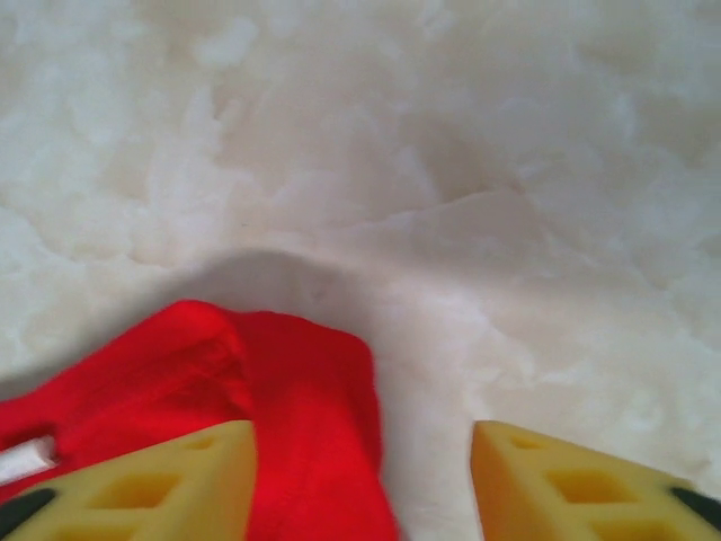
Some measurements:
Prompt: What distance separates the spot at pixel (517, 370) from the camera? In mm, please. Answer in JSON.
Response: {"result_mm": 171}

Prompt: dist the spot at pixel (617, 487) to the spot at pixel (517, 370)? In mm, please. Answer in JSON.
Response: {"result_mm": 106}

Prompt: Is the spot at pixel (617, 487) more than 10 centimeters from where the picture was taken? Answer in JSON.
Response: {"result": false}

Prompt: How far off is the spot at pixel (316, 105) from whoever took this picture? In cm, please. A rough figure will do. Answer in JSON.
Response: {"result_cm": 17}

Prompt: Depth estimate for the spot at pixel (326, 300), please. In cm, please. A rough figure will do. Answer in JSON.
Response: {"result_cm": 17}

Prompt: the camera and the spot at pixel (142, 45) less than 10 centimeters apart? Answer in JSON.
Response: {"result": false}

